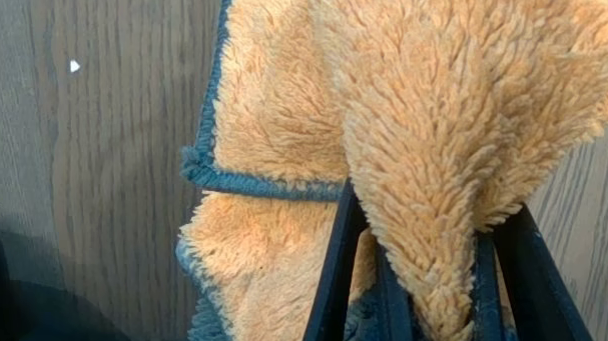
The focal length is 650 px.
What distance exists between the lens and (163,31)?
1.445 ft

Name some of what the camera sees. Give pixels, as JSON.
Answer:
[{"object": "fuzzy orange cloth", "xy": [452, 31]}]

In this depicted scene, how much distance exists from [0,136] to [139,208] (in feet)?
0.361

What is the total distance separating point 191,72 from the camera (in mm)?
448

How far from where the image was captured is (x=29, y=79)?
46.7cm

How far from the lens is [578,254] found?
1.503ft

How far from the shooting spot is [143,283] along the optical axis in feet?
1.703

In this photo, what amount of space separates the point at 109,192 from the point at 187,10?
0.151m

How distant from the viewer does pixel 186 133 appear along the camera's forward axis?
0.465 meters

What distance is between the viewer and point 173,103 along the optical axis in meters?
0.458

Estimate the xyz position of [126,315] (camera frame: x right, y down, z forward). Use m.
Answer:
(-0.143, 0.118, 0.533)

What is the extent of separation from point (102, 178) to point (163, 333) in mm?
140

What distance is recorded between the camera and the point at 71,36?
0.451 metres

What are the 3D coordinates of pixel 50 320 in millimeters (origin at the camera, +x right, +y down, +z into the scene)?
(-207, 124, 546)
